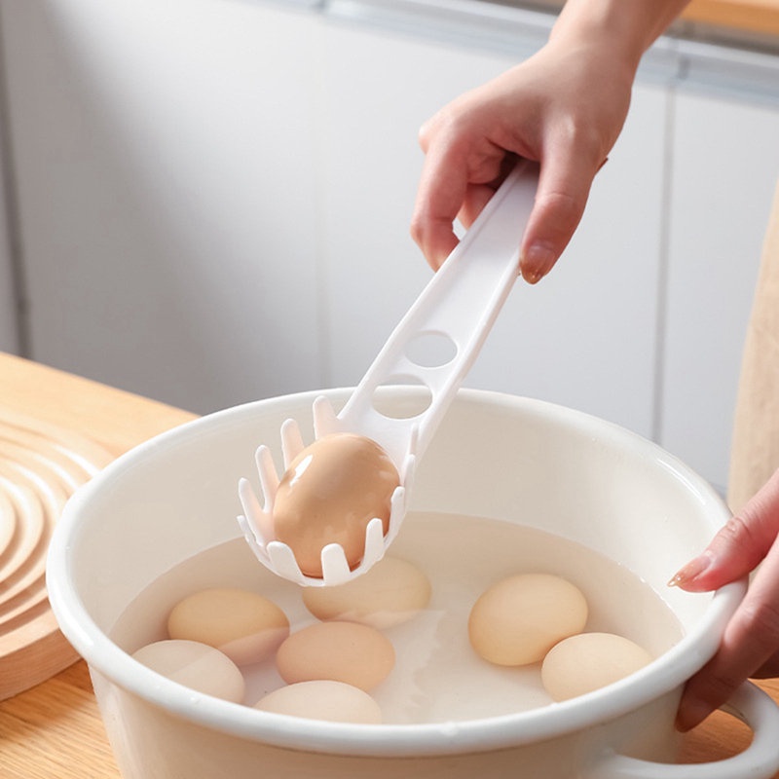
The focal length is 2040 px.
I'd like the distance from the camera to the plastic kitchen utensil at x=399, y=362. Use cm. 86.3
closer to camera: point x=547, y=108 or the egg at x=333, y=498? egg at x=333, y=498
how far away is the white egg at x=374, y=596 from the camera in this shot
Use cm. 86.8
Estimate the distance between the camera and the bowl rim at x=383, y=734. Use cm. 66.0
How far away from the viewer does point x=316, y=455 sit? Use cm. 82.9
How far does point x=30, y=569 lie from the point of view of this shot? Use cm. 88.0
